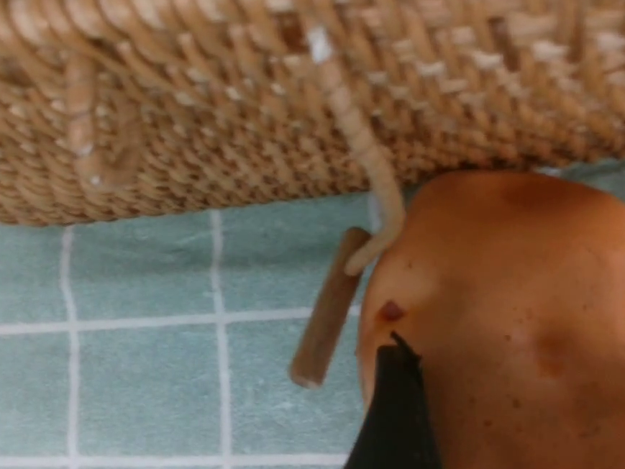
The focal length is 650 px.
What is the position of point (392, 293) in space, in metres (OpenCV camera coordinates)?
(0.014, 0.010, 0.115)

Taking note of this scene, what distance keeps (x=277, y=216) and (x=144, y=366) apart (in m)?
0.057

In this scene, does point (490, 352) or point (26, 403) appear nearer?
point (490, 352)

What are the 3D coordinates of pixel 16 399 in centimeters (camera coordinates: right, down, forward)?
(-8.6, 4.8, 19.2)

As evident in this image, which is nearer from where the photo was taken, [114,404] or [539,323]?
[539,323]

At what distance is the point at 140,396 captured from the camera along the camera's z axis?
184 mm

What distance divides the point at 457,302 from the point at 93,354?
4.76 inches

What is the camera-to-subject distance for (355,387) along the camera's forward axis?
172 millimetres

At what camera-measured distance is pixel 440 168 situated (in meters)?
0.136

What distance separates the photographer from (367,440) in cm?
8.8

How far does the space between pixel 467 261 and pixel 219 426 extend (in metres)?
0.099

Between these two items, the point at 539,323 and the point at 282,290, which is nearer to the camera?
the point at 539,323

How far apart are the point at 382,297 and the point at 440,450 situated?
2.8cm

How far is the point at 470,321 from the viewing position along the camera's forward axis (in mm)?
105

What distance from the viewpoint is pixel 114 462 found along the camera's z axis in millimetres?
183

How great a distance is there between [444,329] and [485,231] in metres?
0.019

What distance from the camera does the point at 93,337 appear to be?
0.619 feet

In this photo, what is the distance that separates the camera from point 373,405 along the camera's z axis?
0.314 ft

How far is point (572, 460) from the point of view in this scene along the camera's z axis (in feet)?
0.320

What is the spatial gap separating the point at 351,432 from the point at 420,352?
0.072 m

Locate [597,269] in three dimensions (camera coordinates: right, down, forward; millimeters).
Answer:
(46, 6, 105)
